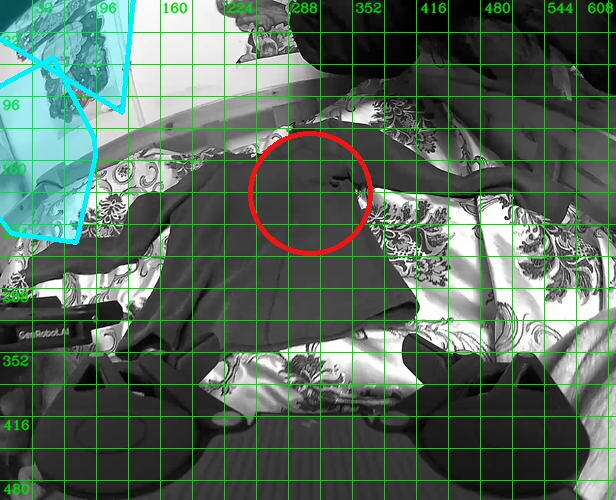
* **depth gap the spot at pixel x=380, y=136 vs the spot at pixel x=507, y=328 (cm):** 27.9
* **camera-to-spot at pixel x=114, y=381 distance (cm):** 6.1
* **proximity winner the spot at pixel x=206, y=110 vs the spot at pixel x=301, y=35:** spot at pixel x=301, y=35
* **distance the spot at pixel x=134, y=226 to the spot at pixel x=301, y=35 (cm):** 49.1
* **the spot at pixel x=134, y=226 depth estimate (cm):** 47.5
